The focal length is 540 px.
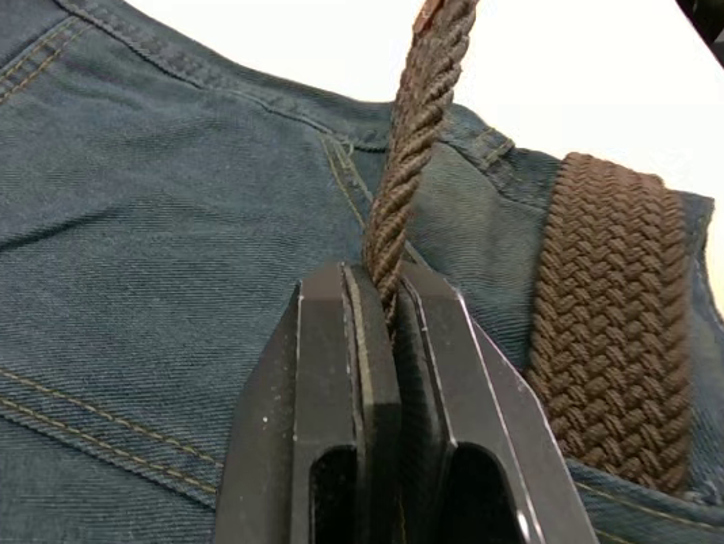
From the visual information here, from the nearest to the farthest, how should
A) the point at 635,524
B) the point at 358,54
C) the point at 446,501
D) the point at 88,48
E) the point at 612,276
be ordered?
1. the point at 446,501
2. the point at 635,524
3. the point at 612,276
4. the point at 88,48
5. the point at 358,54

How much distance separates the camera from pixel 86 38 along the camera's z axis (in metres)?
0.226

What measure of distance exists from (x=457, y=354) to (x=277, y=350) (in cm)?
2.3

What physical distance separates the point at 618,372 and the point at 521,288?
3.8cm

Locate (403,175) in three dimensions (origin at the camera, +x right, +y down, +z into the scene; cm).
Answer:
(0.6, -1.5, 8.2)

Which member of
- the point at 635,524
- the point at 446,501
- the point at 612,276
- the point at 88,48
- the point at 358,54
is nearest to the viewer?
the point at 446,501

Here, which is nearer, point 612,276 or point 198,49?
point 612,276

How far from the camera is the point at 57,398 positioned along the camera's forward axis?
0.129 meters

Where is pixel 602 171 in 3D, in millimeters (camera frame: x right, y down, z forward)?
(94, -39, 210)

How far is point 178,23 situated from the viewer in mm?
270

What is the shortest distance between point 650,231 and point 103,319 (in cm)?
17.4

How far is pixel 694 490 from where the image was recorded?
0.127m

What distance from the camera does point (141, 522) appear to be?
0.377 ft

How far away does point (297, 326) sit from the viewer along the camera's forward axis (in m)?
0.070

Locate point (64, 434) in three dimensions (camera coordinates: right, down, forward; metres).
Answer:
(-0.071, 0.039, 0.124)

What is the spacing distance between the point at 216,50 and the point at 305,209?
12.2cm

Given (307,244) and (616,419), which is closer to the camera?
(616,419)

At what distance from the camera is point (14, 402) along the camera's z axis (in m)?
0.127

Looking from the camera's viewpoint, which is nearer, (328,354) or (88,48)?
(328,354)

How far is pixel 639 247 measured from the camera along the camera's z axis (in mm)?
176

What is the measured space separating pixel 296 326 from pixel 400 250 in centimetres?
2.2

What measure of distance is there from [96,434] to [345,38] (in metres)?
0.243

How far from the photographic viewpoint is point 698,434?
0.455 feet
